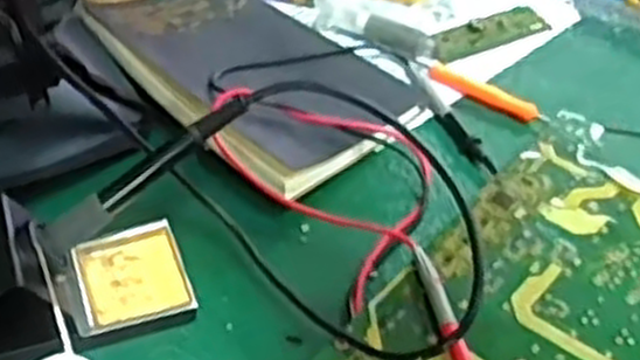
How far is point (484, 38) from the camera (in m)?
0.648
